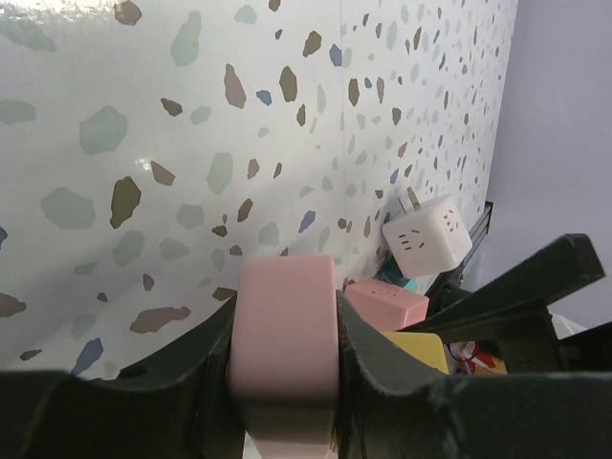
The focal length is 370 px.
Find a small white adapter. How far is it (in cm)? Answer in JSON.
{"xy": [427, 238], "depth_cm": 32.6}
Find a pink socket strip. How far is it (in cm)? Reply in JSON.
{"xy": [283, 372], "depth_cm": 8.8}
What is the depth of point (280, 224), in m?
0.232
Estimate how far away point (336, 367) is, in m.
0.089
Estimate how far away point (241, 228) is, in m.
0.205
